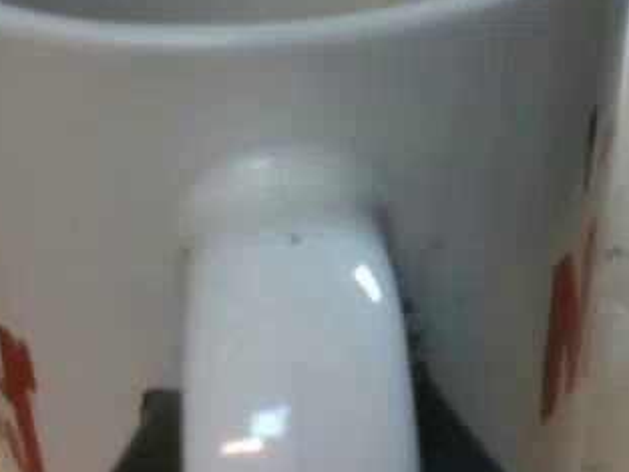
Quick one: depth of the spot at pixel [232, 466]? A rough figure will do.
3 in.
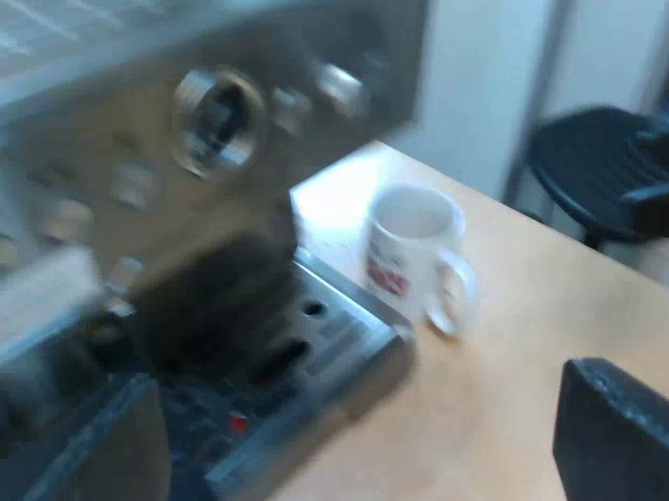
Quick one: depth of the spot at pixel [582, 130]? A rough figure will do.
45 in.
